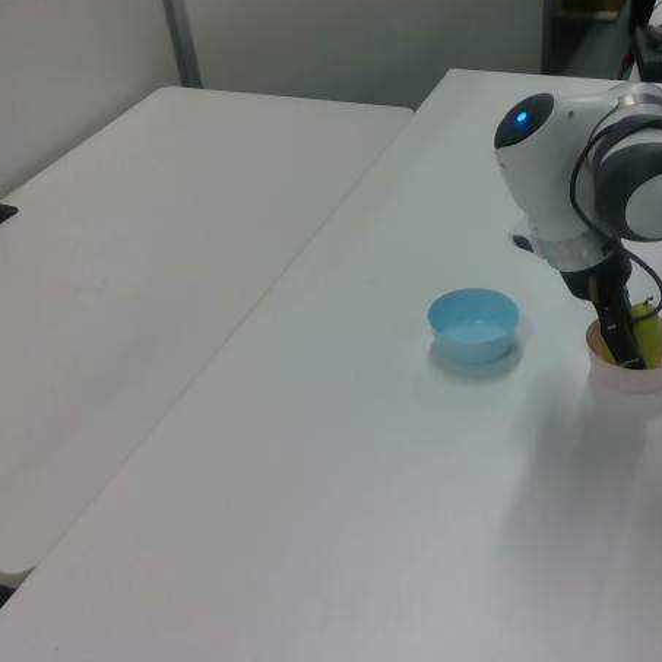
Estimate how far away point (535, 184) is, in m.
0.867
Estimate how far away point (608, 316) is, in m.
0.977
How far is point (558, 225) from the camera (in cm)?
90.2
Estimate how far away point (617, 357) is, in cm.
98.8
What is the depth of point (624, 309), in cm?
99.7
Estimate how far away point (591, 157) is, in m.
0.852
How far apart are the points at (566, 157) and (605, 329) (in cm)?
21.0
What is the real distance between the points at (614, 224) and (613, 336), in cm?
19.2
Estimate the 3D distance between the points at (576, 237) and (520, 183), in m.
0.086
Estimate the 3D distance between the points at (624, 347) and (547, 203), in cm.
20.1
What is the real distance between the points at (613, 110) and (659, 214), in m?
0.125
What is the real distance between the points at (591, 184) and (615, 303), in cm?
15.4
